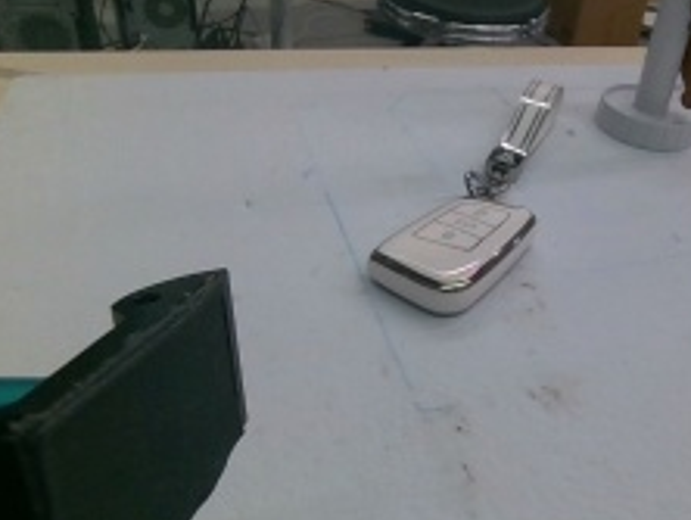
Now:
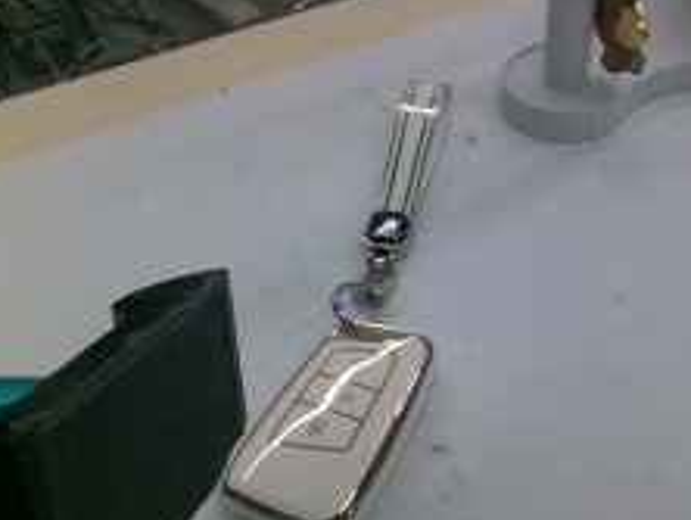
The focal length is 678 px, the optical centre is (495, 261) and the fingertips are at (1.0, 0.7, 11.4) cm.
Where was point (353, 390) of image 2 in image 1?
[476, 223]
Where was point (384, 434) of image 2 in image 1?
[498, 249]
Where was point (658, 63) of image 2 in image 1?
out of view
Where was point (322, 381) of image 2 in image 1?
[453, 215]
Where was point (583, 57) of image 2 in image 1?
[667, 92]
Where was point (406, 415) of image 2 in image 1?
[515, 245]
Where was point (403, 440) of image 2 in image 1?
[506, 264]
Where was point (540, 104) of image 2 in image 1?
[629, 113]
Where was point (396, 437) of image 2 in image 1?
[504, 256]
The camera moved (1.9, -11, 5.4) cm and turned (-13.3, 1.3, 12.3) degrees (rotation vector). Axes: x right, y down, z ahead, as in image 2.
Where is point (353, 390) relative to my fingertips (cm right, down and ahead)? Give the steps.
Match in image 1: (476, 223)
Lens distortion: small
With the camera's turn undone = (476, 223) rotated by (13.3, -1.3, -12.3) degrees = (434, 68)
Parallax in y = 68 − 390 = -322 px
Pixels from centre = 68 − 261 = -193 px
Depth = (focal length × move down − pixels from centre × move ahead) / parallax = (678 × (-11) − (-193) × 5.4) / (-322) = (-7458 − (-1042.2)) / (-322) = -6415.8 / (-322) = 19.9 cm
Right of the camera = (x − centre x) × depth / focal length = (353 − 495) × 19.9 / 678 = -4.2 cm
Down from the camera = (y − centre y) × depth / focal length = (390 − 261) × 19.9 / 678 = 3.8 cm
Offset = (right, down, depth) − fingertips = (-4.2, 3.8, 19.9) − (1.0, 0.7, 11.4) = (-5.2, 3.1, 8.5) cm
Would closing now pinch that exact spot? no
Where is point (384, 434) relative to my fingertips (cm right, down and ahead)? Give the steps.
Match in image 1: (498, 249)
Lens distortion: small
With the camera's turn undone = (498, 249) rotated by (13.3, -1.3, -12.3) degrees = (463, 91)
Parallax in y = 91 − 434 = -343 px
Pixels from centre = 91 − 261 = -170 px
Depth = (focal length × move down − pixels from centre × move ahead) / parallax = (678 × (-11) − (-170) × 5.4) / (-343) = (-7458 − (-918)) / (-343) = -6540 / (-343) = 19.1 cm
Right of the camera = (x − centre x) × depth / focal length = (384 − 495) × 19.1 / 678 = -3.1 cm
Down from the camera = (y − centre y) × depth / focal length = (434 − 261) × 19.1 / 678 = 4.9 cm
Offset = (right, down, depth) − fingertips = (-3.1, 4.9, 19.1) − (1.0, 0.7, 11.4) = (-4.1, 4.2, 7.7) cm
Would closing now pinch that exact spot? no
